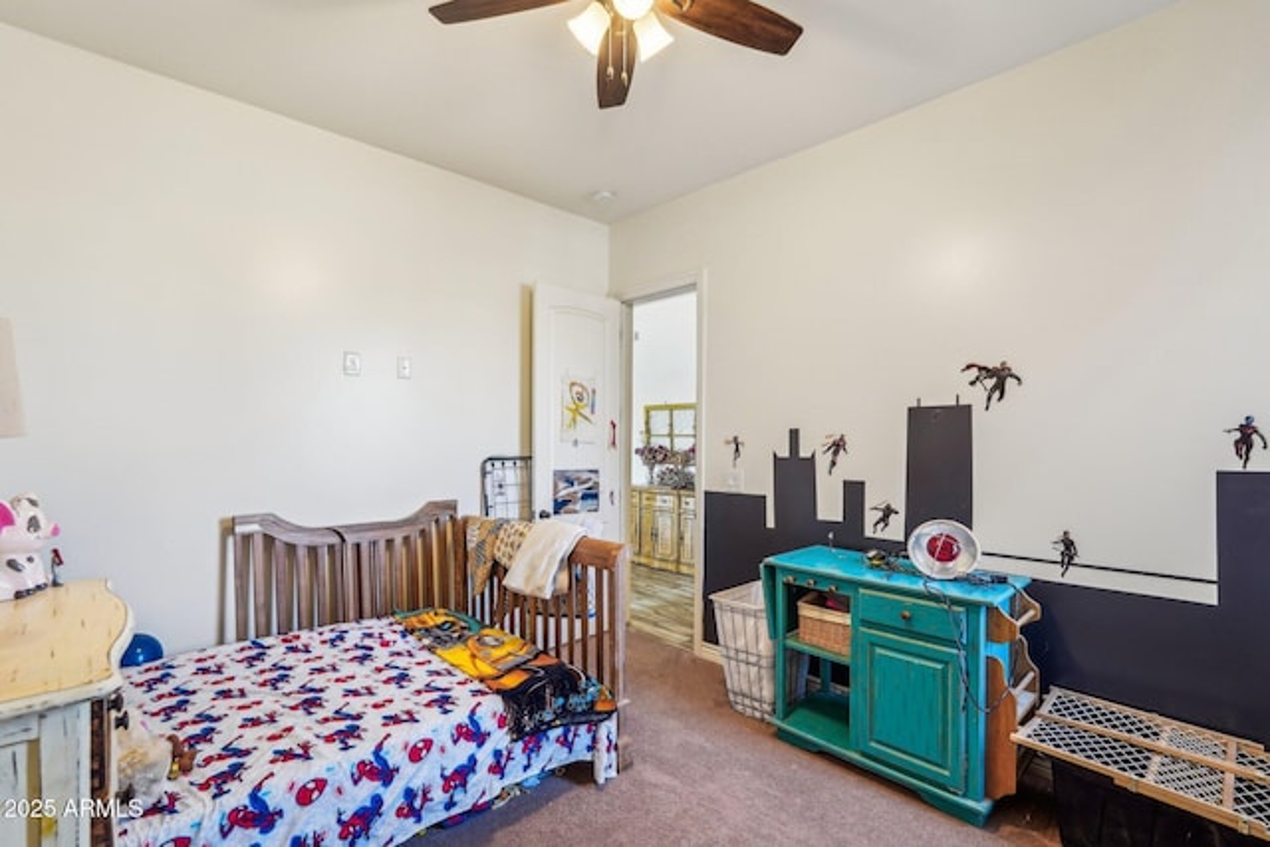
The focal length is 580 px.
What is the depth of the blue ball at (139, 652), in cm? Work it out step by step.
Edges: (122, 654), (164, 654)
Physical span ≈ 15.6 cm
Apparent span = 164 − 122 = 42 px
Distance = focal length × physical span / apparent span = 580 × 15.6 / 42 = 215.4 cm
